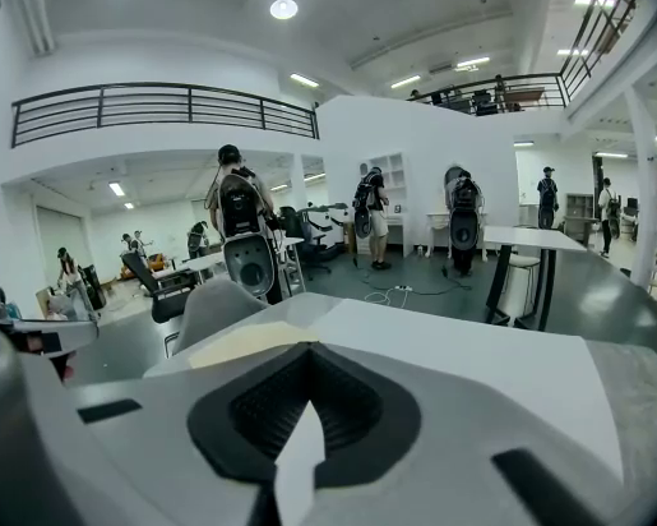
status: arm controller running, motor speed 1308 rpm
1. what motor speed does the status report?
1308 rpm
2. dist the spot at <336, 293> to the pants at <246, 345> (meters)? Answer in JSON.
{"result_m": 1.99}
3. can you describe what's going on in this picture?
several people are standing around a large white room, many of them wearing bulky backpack-like gear. there are white tables, office chairs and shelves around them, and a balcony with dark railings runs above. part of the grey and black device holding the camera fills the bottom of the view.
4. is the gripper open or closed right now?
it's hard to tell, since the gripper's jaws can't be made out clearly in this view.
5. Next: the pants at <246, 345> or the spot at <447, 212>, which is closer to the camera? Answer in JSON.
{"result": "pants at <246, 345>"}
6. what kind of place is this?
it's a big indoor workspace with white walls and a railed upper level.
